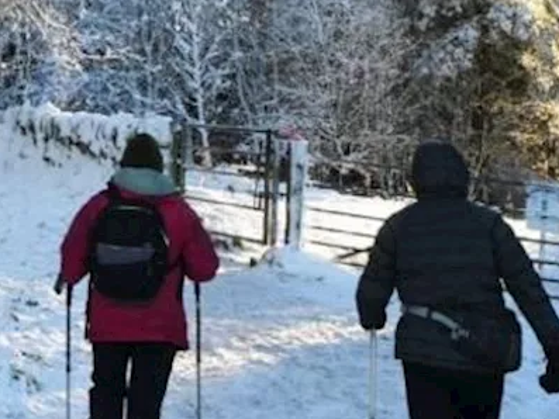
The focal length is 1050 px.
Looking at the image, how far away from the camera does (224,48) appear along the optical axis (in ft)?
87.6

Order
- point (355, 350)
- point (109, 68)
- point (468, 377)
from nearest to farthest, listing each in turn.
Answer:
point (468, 377)
point (355, 350)
point (109, 68)

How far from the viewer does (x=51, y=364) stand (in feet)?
27.5

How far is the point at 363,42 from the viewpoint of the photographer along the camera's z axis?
25913 mm

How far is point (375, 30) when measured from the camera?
2580cm

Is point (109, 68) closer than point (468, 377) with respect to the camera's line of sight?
No

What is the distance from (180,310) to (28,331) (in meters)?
4.33

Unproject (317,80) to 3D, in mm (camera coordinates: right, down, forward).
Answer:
(876, -3174, 26238)

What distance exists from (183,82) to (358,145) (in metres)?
4.60

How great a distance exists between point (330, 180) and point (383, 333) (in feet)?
53.5

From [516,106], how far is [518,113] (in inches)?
8.0

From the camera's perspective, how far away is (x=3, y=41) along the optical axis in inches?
946

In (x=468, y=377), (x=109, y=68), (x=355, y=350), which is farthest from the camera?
(x=109, y=68)

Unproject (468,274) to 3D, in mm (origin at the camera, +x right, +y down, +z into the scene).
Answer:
(793, 278, 4770)

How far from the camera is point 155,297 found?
211 inches

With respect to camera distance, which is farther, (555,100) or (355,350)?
(555,100)

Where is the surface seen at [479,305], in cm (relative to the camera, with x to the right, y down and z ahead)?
(83, 41, 474)

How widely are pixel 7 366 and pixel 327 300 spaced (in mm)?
5014

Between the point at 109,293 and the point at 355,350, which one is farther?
the point at 355,350

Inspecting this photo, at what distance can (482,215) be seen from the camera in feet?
15.9

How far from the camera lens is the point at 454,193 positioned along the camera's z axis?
192 inches

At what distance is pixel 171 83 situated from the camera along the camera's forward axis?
2576 centimetres

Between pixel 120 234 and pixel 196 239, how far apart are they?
40 centimetres
